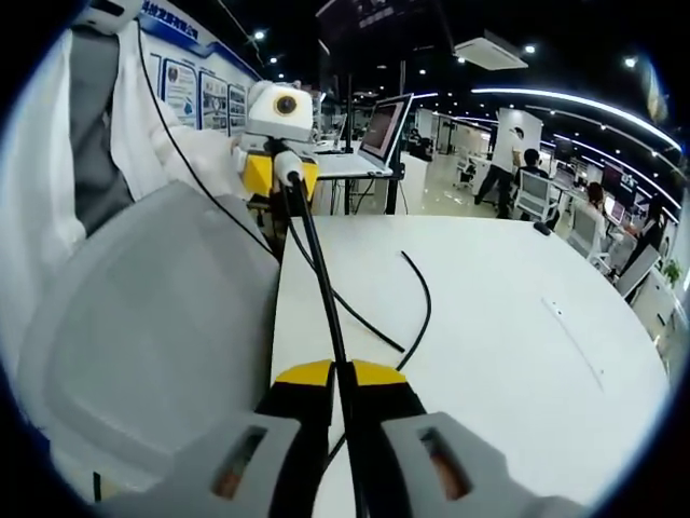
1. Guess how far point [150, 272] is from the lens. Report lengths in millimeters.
170
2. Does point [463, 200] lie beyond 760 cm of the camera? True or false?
False.
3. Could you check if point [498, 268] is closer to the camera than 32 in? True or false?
True.
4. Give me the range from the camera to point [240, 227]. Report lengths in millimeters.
361
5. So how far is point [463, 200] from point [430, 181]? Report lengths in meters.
0.991
